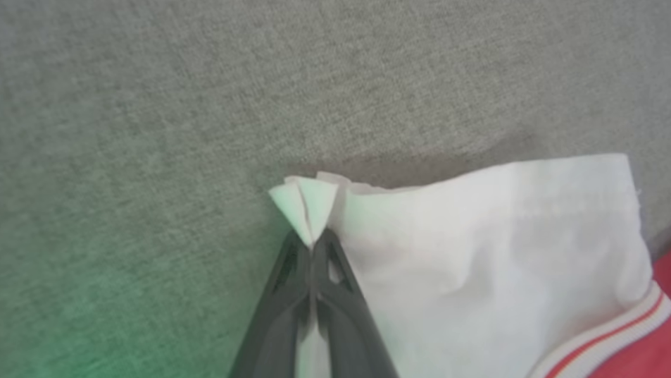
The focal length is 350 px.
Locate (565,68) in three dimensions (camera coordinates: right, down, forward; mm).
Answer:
(91, -48, 136)

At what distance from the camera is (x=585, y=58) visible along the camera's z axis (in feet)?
0.46

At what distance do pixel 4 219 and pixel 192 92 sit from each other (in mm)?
53

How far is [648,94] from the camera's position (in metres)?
0.16

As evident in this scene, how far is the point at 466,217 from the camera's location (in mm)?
115

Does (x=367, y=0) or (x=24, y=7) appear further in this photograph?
(x=367, y=0)

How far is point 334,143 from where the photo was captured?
0.10m

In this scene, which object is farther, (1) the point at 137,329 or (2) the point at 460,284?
(2) the point at 460,284

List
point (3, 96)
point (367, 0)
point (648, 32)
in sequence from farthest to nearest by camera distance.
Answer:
1. point (648, 32)
2. point (367, 0)
3. point (3, 96)

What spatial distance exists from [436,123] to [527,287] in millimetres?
67

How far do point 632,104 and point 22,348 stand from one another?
0.23 m

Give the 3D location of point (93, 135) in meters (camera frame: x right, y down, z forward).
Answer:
(-0.059, -0.013, 0.080)

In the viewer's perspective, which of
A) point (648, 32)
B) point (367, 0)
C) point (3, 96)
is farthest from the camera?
point (648, 32)

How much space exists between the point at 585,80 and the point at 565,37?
2.0cm

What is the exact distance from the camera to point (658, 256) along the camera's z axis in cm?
16.5

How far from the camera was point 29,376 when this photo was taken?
7.8 centimetres

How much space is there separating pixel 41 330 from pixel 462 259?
119 mm

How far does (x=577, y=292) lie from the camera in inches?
5.23

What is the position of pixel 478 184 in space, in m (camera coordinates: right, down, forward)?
(0.047, -0.002, 0.115)

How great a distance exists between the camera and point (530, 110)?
13.1 cm

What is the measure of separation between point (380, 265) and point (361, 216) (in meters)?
0.02

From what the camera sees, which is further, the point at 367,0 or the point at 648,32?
the point at 648,32

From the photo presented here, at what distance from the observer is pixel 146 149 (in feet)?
0.28
